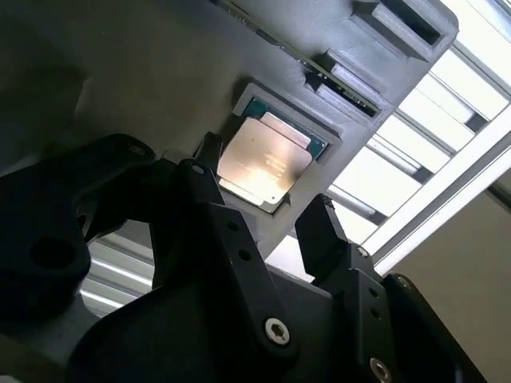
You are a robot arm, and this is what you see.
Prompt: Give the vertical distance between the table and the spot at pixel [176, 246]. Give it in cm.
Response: 9.7 cm

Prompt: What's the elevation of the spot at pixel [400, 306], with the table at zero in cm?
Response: 10.4 cm

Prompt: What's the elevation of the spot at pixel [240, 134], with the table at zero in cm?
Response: 1.7 cm

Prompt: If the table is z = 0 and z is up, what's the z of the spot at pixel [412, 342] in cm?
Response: 11.6 cm

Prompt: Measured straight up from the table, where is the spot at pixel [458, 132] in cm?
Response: 0.0 cm

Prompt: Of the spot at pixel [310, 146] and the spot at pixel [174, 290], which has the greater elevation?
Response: the spot at pixel [174, 290]

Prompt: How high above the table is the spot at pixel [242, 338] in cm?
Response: 13.1 cm

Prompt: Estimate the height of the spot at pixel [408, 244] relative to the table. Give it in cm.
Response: 0.0 cm

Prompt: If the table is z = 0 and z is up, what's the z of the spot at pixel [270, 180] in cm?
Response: 1.9 cm

